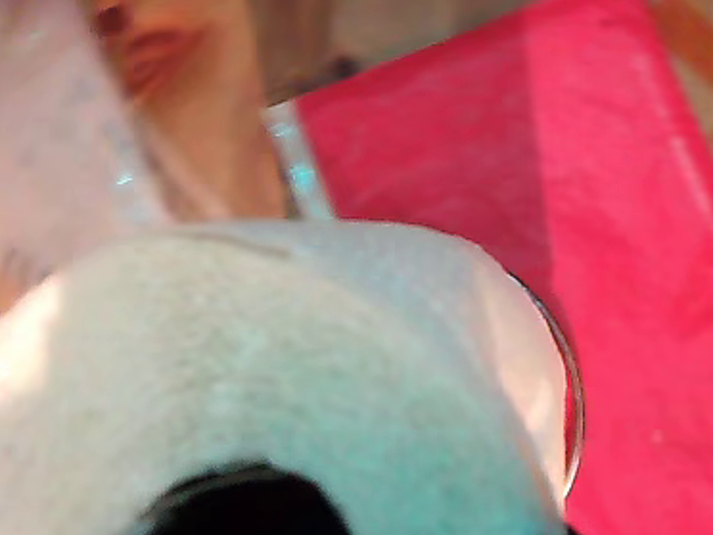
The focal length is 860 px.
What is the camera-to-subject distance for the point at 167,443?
0.098 meters

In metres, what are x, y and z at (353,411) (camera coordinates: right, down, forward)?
(0.000, 0.016, 0.096)

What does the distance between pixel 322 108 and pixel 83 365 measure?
0.984ft

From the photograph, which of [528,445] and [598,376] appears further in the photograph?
[598,376]

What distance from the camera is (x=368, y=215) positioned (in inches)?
14.91

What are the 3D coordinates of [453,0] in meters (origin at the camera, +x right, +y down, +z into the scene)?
(0.044, -0.120, 0.394)

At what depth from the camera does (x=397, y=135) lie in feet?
1.256

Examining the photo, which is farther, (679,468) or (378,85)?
(378,85)

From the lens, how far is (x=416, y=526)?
94 millimetres

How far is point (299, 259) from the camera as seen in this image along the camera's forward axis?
0.098 meters

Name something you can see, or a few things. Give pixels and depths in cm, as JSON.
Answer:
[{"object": "paper towel roll", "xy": [209, 413], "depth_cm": 9.8}]

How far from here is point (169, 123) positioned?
1.307ft

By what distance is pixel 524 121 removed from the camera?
378 mm

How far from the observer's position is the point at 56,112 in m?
0.404

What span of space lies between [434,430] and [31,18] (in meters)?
0.381

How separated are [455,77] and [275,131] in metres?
0.084

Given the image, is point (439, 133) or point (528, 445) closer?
point (528, 445)

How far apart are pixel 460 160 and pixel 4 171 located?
206 millimetres
